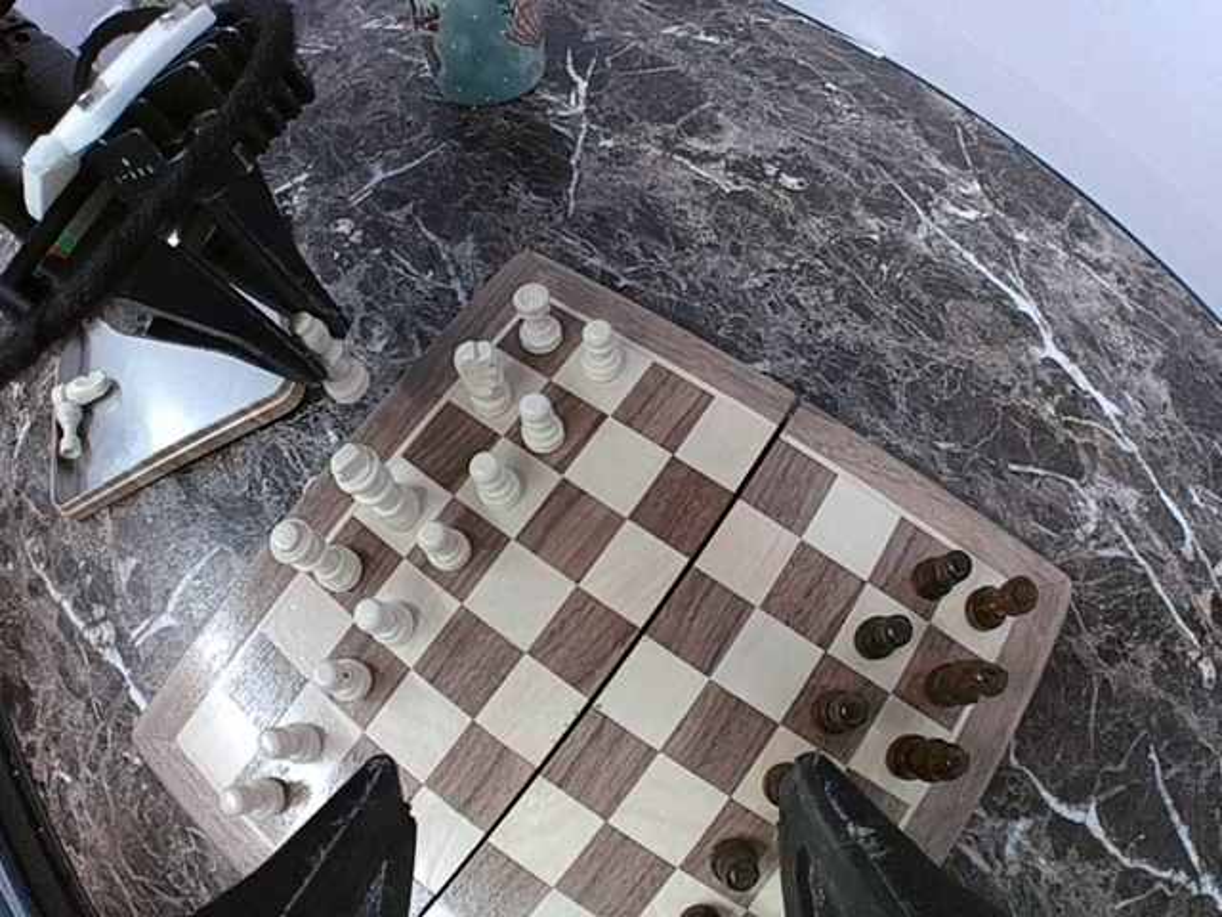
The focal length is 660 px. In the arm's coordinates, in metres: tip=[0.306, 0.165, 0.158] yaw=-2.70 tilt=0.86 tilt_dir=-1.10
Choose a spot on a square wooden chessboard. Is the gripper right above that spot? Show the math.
Square wooden chessboard: at (592, 698)
Going straight down, the gripper lands at: (613, 759)
Offset right in the picture ≈ -0.007 m
Offset up in the picture ≈ 0.021 m
Picture right, in the arm's axes = (cos(yaw), sin(yaw)) = (cos(-2.70), sin(-2.70)) = (-0.904, -0.427)
Picture up, in the arm's axes = (-sin(yaw), cos(yaw)) = (0.427, -0.904)
Move = offset right × picture right + offset up × picture up = -0.007 × (-0.904, -0.427) + 0.021 × (0.427, -0.904) = (0.015, -0.016) m
Target = tip + move = (0.306, 0.165) + (0.015, -0.016) = (0.321, 0.149) m
Length of the move = √(0.015² + (-0.016)²) = 0.022 m
Lined up (within 0.02 m)? 0.022 ≥ 0.02, so no
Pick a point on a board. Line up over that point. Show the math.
Board: at (524, 631)
Going straight down, the gripper lands at: (613, 759)
Offset right in the picture ≈ -0.031 m
Offset up in the picture ≈ 0.044 m
Picture right, in the arm's axes = (cos(yaw), sin(yaw)) = (cos(-2.70), sin(-2.70)) = (-0.904, -0.427)
Picture up, in the arm's axes = (-sin(yaw), cos(yaw)) = (0.427, -0.904)
Move = offset right × picture right + offset up × picture up = -0.031 × (-0.904, -0.427) + 0.044 × (0.427, -0.904) = (0.047, -0.027) m
Target = tip + move = (0.306, 0.165) + (0.047, -0.027) = (0.353, 0.138) m
Length of the move = √(0.047² + (-0.027)²) = 0.054 m
Already lined up (within 0.02 m)? 0.054 ≥ 0.02, so no
